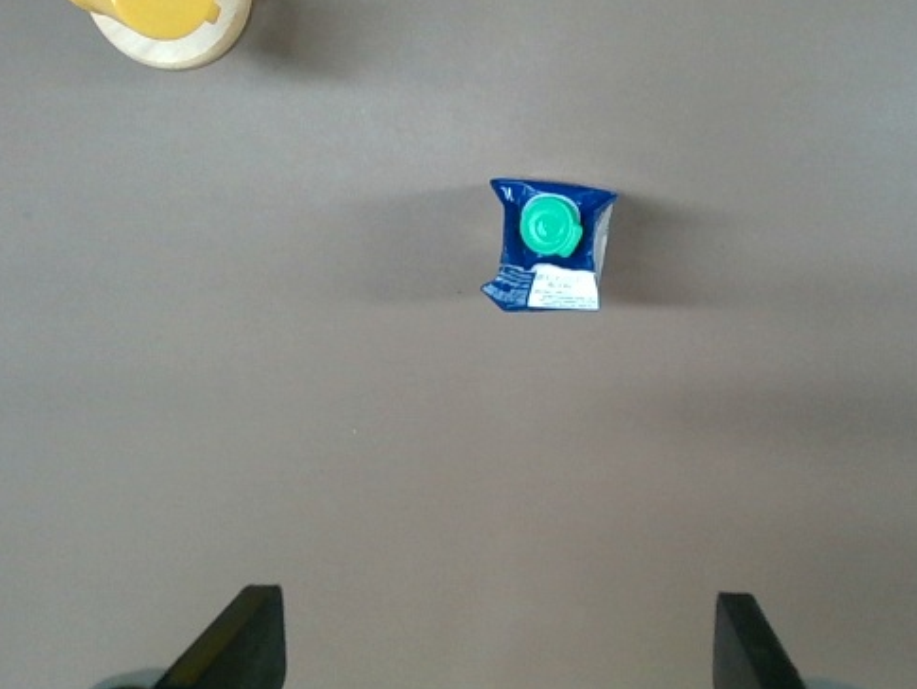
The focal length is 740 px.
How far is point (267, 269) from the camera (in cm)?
61.2
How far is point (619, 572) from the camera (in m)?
0.65
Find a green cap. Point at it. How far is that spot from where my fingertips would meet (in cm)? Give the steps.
Where the fingertips would meet: pixel (500, 633), depth ≈ 16.4 cm
Green cap: pixel (551, 229), depth ≈ 39.0 cm
Ahead = object depth - fingertip depth = 39.0 - 16.4 = 22.6 cm
Right of the fingertips ≈ 1.3 cm
Down from the fingertips ≈ -12.9 cm
Straight-line distance = √(ahead² + right² + down²) = √(22.6² + 1.3² + (-12.9)²) = 26.1 cm
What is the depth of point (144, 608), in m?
0.69
